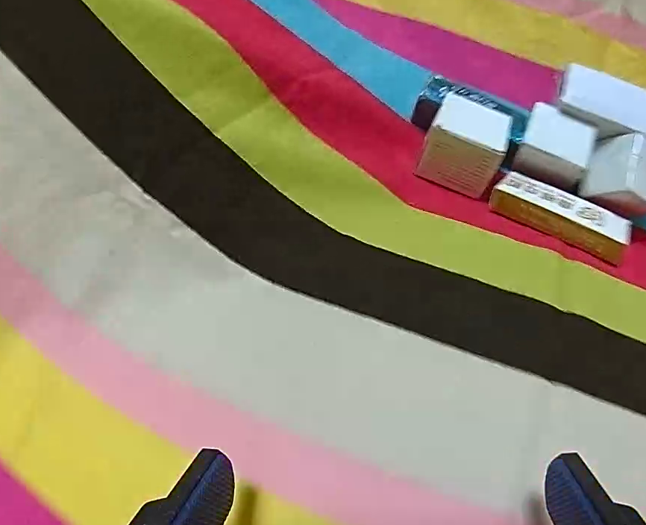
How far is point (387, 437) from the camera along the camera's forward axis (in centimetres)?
13.9

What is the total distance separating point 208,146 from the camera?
0.204 meters

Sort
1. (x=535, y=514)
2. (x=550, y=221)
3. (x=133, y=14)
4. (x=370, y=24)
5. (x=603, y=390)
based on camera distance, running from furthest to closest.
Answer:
1. (x=370, y=24)
2. (x=550, y=221)
3. (x=133, y=14)
4. (x=603, y=390)
5. (x=535, y=514)

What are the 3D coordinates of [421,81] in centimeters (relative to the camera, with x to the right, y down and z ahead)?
(6.3, -12.7, 29.6)

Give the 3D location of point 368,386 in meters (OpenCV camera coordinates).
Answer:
(0.015, 0.043, 0.154)

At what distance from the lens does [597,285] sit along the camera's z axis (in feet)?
0.639

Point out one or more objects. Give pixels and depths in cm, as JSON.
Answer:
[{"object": "gold-and-white box", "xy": [559, 217], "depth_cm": 21.7}, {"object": "flat white box", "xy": [627, 106], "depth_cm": 21.7}, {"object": "striped cloth", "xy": [245, 300], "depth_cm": 18.4}, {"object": "blue packet", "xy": [438, 92], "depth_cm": 26.1}]

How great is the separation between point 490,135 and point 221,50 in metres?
0.145

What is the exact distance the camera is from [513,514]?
4.55 inches

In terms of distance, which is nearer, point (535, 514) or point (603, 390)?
point (535, 514)

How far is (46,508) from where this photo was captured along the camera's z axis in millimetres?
116

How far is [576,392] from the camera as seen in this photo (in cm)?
14.8

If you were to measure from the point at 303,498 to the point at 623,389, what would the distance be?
0.130m

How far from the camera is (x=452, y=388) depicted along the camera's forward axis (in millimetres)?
152

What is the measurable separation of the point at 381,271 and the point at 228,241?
68 millimetres

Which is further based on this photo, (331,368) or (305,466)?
(331,368)

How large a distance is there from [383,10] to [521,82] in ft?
0.402

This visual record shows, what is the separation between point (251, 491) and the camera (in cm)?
12.5
